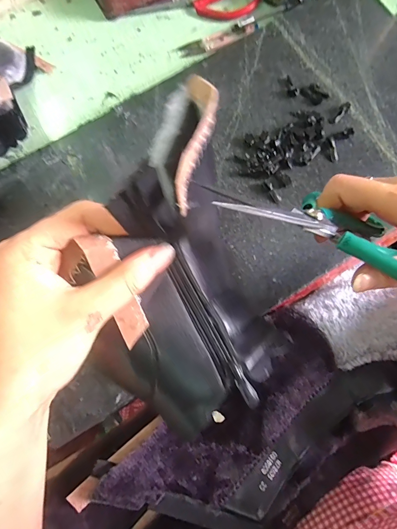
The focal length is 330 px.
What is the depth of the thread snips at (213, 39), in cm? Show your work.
Endpoints: (182, 56), (257, 22)
True span ≈ 10.8 cm
Span in the image = √((257 − 182)² + (56 − 22)²) = 82 px
Distance from the camera = focal length × true span / span in the image = 330 × 10.8 / 82 = 43.5 cm
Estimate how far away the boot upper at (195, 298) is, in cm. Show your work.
Endpoints: (171, 94), (255, 407)
True span ≈ 19.8 cm
Span in the image = √((255 − 171)² + (407 − 94)²) = 324 px
Distance from the camera = focal length × true span / span in the image = 330 × 19.8 / 324 = 20.2 cm
